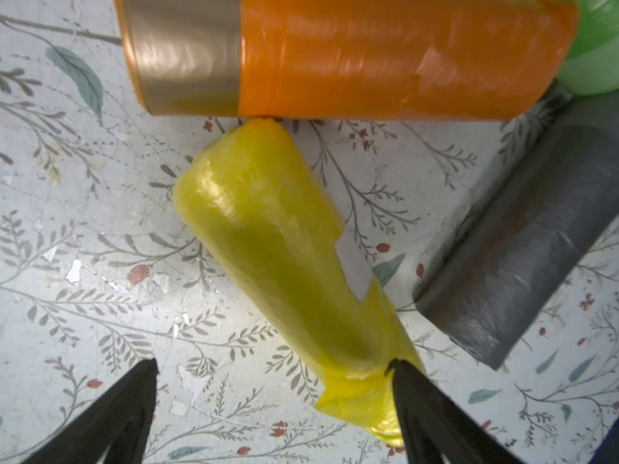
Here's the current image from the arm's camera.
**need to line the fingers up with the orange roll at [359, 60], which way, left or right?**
right

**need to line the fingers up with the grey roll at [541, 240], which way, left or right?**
right

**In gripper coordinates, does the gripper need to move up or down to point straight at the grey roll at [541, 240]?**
up

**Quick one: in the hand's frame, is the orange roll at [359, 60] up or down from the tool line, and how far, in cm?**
9.5 cm up

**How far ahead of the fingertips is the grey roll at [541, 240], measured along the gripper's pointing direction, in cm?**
5.3 cm

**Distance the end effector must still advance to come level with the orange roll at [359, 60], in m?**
0.029 m

